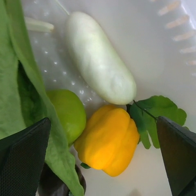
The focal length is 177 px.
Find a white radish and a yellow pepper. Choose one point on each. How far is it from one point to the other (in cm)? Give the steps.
White radish: pixel (100, 61), depth ≈ 20.2 cm
Yellow pepper: pixel (110, 140), depth ≈ 20.9 cm
Difference in the image plane ≈ 9.4 cm
Depth difference = 20.9 - 20.2 = 0.7 cm
Distance = sqrt(difference in the image plane^2 + depth difference^2) = sqrt(9.4^2 + 0.7^2) = 9.4 cm
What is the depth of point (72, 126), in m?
0.20
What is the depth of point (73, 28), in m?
0.20
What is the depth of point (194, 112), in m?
0.18
